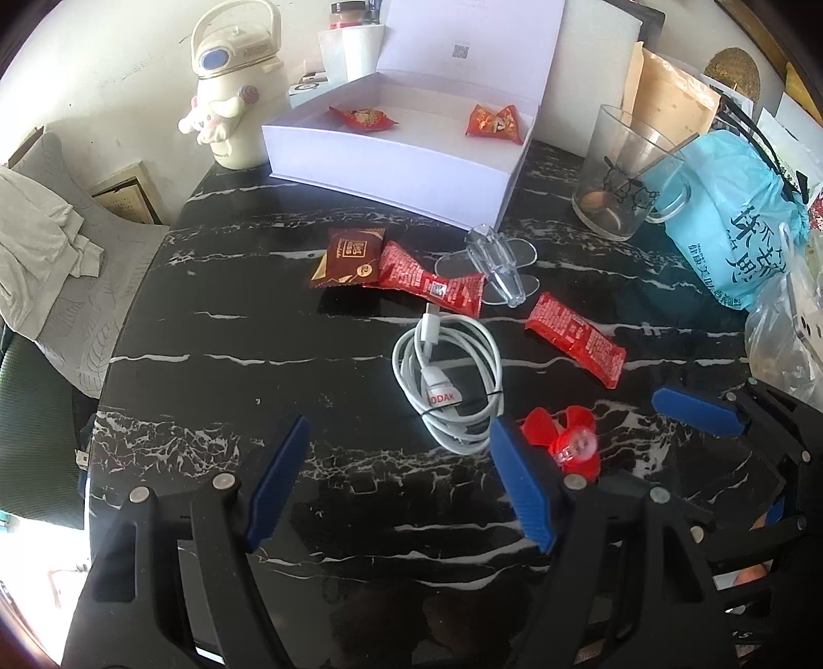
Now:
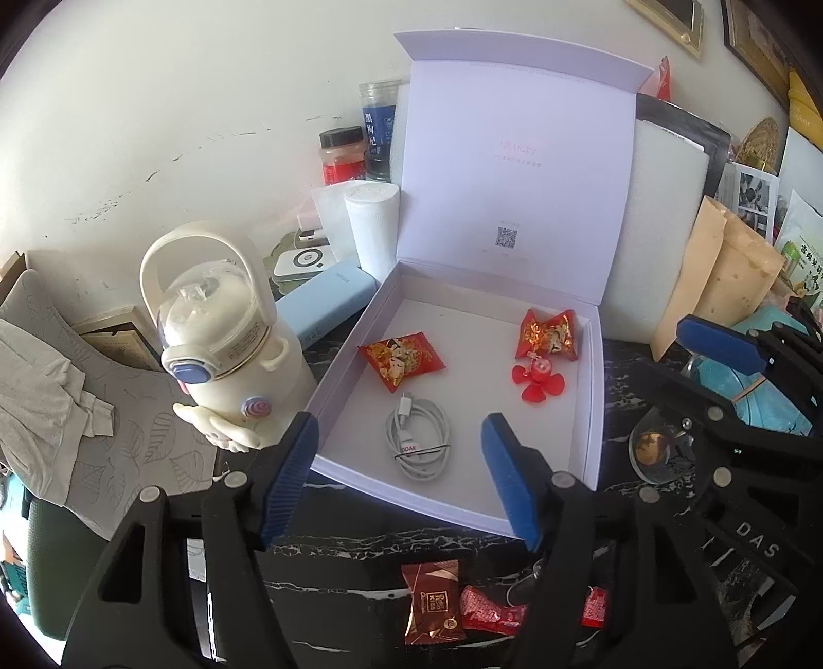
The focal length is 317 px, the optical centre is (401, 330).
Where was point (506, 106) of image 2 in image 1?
out of view
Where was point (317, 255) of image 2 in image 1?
[314, 85]
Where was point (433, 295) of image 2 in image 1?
[403, 99]
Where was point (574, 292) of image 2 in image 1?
[517, 91]
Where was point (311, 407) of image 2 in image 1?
[287, 116]
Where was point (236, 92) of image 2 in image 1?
out of view
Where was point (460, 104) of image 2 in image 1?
out of view
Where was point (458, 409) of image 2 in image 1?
hidden
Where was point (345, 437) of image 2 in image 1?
hidden
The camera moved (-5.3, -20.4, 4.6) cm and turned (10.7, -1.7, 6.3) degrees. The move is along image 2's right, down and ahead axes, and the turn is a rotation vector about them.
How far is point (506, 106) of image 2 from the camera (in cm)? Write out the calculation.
Match in image 1: out of view, so can't triangulate
Estimated depth ≈ 22.4 cm
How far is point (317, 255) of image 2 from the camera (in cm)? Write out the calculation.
Match in image 1: (314, 85)
Lens distortion: too large to triangulate
Estimated depth ≈ 41.7 cm
